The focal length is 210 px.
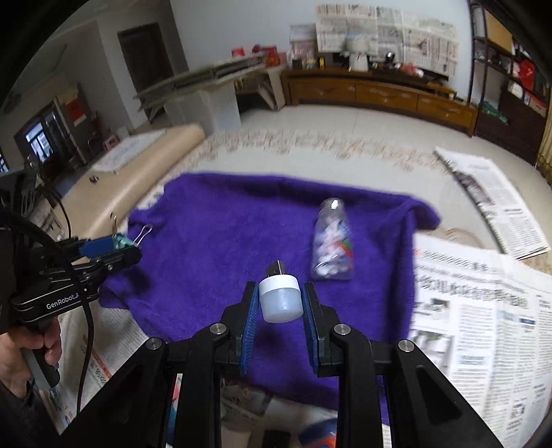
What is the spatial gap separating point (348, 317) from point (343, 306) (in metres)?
0.012

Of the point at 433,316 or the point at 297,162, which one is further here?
the point at 297,162

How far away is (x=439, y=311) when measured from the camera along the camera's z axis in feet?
0.509

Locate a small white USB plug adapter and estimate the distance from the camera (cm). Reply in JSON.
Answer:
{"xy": [279, 299], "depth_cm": 10.3}

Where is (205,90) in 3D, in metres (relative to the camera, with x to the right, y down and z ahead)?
(-0.472, -0.913, 1.049)

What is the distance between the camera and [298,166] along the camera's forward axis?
1.102ft

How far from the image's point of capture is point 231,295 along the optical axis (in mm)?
201

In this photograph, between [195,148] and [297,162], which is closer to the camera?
[297,162]

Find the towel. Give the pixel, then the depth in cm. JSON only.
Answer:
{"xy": [241, 241], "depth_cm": 24.3}

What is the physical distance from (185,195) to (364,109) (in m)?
1.907

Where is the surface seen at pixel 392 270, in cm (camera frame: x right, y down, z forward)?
(10.9, 3.4, 18.4)

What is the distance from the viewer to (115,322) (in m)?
0.195

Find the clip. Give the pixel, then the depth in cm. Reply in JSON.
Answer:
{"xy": [120, 241], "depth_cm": 17.7}

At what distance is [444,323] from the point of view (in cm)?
14.6

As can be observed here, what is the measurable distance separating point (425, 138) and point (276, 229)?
1.607 m

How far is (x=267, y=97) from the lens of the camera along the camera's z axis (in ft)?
5.588

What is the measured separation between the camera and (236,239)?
24.6 cm

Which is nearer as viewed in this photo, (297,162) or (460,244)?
(460,244)

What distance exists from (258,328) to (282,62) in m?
2.370

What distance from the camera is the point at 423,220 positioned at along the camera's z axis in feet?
0.676
